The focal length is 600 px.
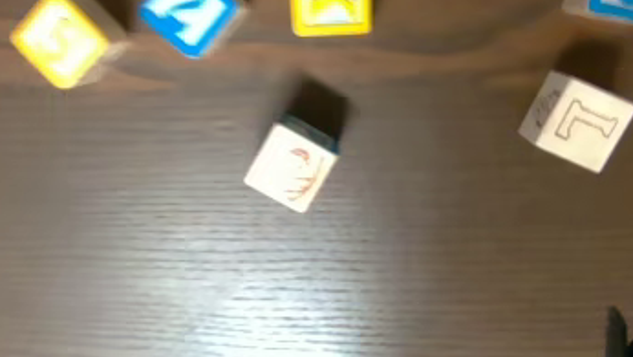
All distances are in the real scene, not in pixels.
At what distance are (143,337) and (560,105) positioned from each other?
9.32 inches

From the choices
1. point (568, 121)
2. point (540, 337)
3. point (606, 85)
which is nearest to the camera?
point (568, 121)

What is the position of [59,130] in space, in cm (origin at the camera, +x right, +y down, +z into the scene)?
(-12.7, -2.3, 28.7)

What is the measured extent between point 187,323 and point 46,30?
0.16 m

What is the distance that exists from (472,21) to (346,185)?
93 millimetres

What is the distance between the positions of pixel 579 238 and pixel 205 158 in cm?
18.4

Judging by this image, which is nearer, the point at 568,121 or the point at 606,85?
the point at 568,121

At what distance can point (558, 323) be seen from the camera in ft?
0.99

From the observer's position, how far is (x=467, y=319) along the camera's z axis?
0.30 m

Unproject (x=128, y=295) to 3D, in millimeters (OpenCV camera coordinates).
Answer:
(-100, 62, 311)

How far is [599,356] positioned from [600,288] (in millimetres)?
38

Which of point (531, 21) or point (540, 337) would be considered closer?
point (531, 21)

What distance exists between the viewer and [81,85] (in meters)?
0.28

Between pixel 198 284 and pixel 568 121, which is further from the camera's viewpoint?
pixel 198 284

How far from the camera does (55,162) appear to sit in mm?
292

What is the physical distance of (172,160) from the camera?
0.946ft

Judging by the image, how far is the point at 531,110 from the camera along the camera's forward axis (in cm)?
26.5

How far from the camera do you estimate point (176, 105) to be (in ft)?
0.92

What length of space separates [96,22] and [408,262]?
18.2cm

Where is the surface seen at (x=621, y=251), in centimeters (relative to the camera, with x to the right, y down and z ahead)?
(14.6, 3.5, 28.9)

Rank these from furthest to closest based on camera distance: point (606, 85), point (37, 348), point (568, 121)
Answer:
1. point (37, 348)
2. point (606, 85)
3. point (568, 121)

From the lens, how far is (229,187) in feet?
0.95

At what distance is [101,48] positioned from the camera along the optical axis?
245mm
